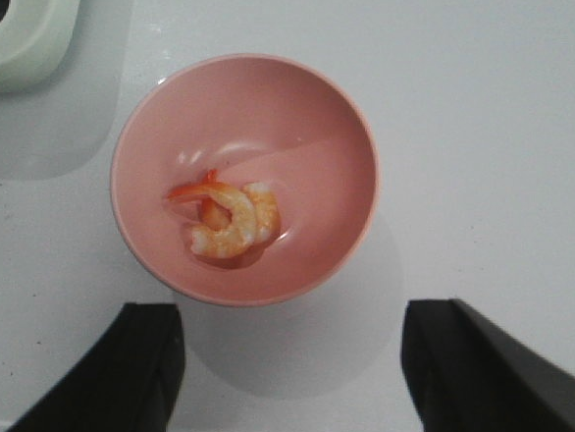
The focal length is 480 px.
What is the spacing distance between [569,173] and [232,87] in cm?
21.8

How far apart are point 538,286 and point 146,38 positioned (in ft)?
0.981

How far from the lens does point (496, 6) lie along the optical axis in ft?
1.133

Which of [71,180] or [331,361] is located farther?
[71,180]

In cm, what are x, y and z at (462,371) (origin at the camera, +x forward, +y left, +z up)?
(9.0, -3.2, -2.8)

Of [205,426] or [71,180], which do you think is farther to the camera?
[71,180]

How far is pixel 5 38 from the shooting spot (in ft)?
0.865

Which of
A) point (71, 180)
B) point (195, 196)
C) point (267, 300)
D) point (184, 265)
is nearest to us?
point (267, 300)

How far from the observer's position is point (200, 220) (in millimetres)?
283

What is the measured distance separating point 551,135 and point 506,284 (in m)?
0.105

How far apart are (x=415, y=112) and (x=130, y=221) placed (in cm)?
19.5

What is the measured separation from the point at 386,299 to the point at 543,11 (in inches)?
9.34

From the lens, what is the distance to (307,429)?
266 millimetres

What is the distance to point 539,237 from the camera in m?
0.298

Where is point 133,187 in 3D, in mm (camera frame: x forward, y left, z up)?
(253, 81, 15)

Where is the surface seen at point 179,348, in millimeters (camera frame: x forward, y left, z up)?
(108, 24, -29)

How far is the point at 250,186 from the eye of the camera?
0.290 meters

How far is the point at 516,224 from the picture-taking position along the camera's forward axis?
0.300 meters

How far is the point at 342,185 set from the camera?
0.277 metres

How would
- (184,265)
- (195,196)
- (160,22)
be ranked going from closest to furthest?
(184,265)
(195,196)
(160,22)

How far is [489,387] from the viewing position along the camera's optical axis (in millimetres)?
86

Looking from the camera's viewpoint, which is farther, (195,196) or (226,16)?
(226,16)

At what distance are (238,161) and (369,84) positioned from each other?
4.15 inches
